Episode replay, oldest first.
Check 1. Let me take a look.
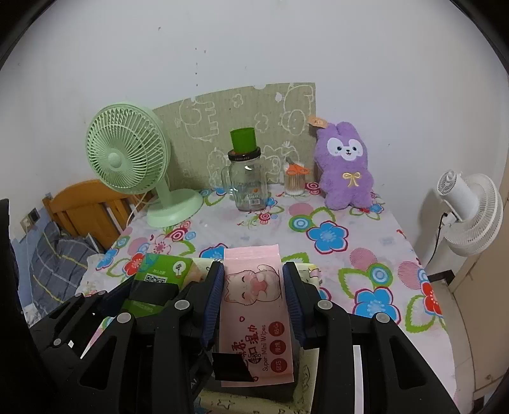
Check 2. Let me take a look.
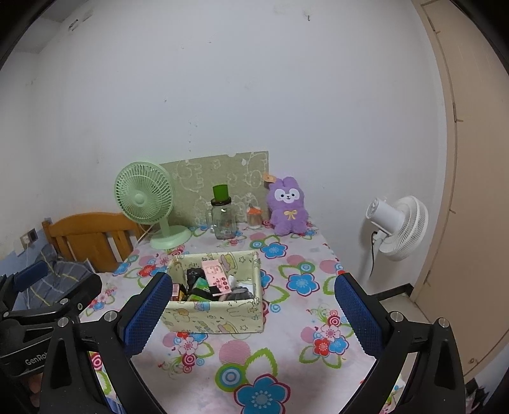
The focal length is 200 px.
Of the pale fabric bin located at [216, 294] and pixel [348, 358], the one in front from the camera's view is pixel [348, 358].
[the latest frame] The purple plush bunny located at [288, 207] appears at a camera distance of 67.4 cm.
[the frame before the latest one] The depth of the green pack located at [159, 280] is 12.6 cm.
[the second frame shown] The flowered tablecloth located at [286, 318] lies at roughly 35.7 cm from the camera.
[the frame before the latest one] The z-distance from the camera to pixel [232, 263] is 13.0 cm.
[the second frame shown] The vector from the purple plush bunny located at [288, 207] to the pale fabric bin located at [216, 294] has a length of 41.7 cm.
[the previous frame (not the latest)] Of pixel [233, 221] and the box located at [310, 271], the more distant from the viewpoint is pixel [233, 221].
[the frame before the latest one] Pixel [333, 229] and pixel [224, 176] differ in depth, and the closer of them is pixel [333, 229].
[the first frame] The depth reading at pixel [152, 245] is 41.1 cm.
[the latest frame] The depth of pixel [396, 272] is 100.1 cm.
